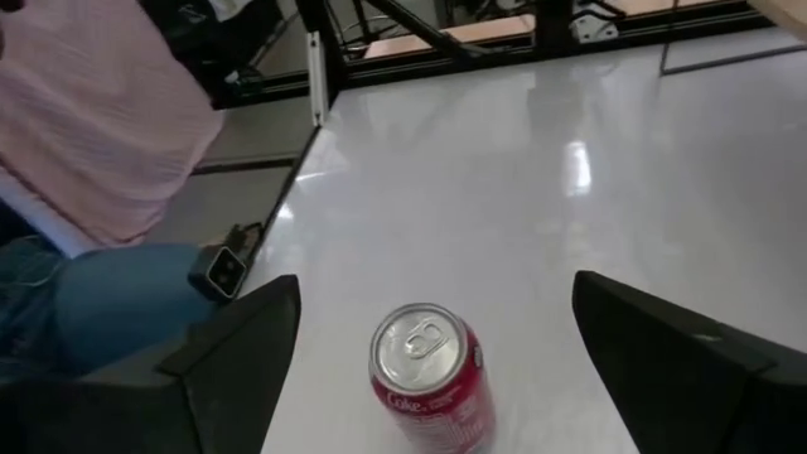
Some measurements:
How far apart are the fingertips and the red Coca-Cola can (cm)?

11.9

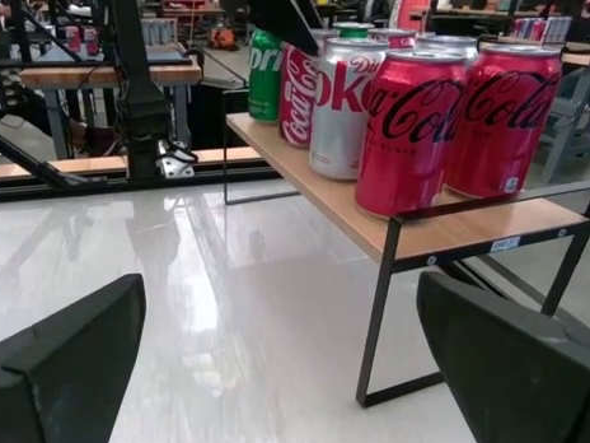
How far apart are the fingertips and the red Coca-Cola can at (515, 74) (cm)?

30.7

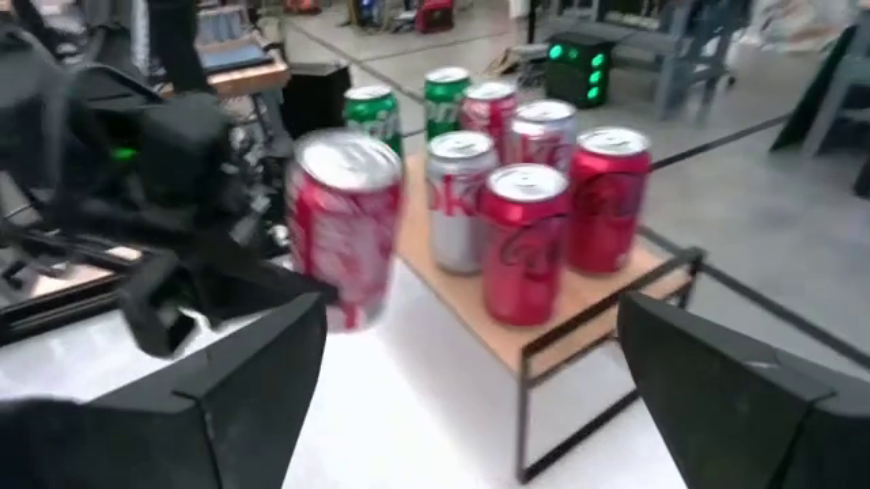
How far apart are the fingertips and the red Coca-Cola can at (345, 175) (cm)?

13.7

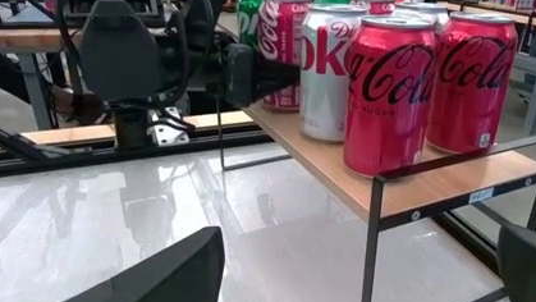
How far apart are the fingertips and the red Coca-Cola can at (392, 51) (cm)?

21.2

